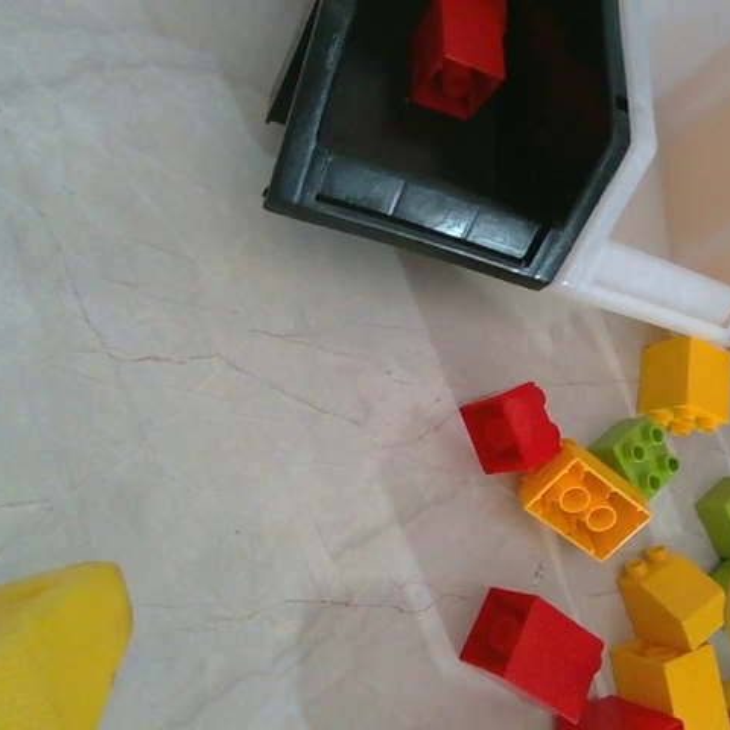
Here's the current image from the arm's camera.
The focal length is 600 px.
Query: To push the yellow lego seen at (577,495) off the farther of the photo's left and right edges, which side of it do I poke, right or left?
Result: Right.
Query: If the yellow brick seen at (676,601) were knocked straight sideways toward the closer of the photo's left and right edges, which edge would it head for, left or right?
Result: Right.
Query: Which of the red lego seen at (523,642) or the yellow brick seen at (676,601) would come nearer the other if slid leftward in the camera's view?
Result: The yellow brick.
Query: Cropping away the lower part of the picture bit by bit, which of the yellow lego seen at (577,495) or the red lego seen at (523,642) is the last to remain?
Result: The yellow lego.
